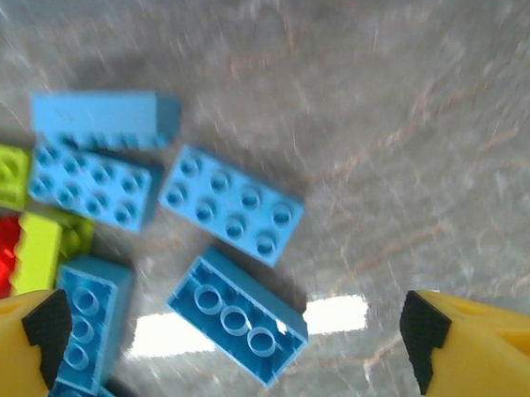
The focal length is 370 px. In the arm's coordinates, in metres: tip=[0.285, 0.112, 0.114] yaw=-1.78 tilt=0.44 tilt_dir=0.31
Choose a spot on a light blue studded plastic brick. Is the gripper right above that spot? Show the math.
Light blue studded plastic brick: pixel (236, 314)
Spot straight below the gripper: (272, 232)
Gap right in the image ≈ -0.019 m
Gap up in the image ≈ -0.045 m
Image right, in the arm's axes = (cos(yaw), sin(yaw)) = (cos(-1.78), sin(-1.78)) = (-0.208, -0.978)
Image up, in the arm's axes = (-sin(yaw), cos(yaw)) = (0.978, -0.208)
Move = gap right × image right + gap up × image up = -0.019 × (-0.208, -0.978) + (-0.045) × (0.978, -0.208) = (-0.040, 0.028) m
Goal = tip + move = (0.285, 0.112) + (-0.040, 0.028) = (0.245, 0.140) m
Distance to move = √((-0.040)² + 0.028²) = 0.049 m
Lined up (within 0.02 m)? 0.049 ≥ 0.02, so no
